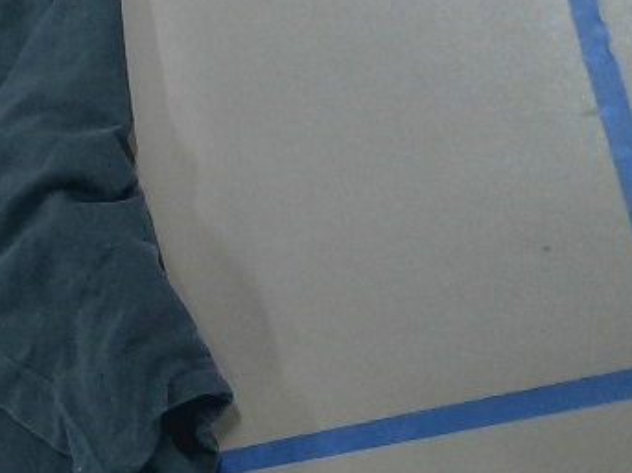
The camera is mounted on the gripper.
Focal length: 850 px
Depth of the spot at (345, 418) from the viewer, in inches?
roughly 12.9 in
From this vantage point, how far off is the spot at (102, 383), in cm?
roughly 35.1 cm
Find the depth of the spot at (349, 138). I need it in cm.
roughly 35.7 cm
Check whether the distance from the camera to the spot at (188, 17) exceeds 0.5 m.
no
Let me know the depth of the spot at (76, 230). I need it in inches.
roughly 14.2 in
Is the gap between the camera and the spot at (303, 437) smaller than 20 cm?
no
